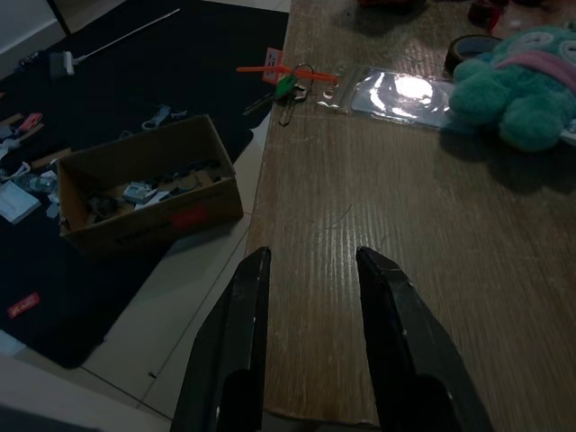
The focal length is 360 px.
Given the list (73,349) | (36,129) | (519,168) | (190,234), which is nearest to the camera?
(519,168)

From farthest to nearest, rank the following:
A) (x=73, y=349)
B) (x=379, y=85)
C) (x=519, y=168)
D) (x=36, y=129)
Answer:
1. (x=36, y=129)
2. (x=73, y=349)
3. (x=379, y=85)
4. (x=519, y=168)

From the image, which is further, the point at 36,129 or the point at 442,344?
the point at 36,129

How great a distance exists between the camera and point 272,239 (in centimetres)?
18.9

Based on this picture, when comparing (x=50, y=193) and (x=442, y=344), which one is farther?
(x=50, y=193)

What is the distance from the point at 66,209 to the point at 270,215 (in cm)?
86.6

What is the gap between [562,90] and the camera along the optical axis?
20.4cm

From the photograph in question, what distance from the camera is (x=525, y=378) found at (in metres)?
0.145

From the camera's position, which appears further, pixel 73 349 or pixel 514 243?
pixel 73 349

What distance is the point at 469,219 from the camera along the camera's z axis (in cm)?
19.3

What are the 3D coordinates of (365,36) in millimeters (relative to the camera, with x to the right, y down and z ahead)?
(64, -156, 313)

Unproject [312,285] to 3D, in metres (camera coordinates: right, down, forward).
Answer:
(0.010, 0.033, 0.173)

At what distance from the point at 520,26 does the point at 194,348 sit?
377 mm

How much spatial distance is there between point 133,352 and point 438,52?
862mm

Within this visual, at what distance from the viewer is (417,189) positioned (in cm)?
20.7

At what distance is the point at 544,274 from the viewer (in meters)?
0.172

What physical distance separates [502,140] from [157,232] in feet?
2.872

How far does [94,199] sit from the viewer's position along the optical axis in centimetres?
100.3

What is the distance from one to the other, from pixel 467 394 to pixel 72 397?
24.8cm

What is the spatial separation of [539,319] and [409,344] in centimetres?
12.3

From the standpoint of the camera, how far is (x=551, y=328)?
156 mm

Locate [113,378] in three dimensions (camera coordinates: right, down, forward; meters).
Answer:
(-0.401, 0.364, 0.809)

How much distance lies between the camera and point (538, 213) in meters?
0.193
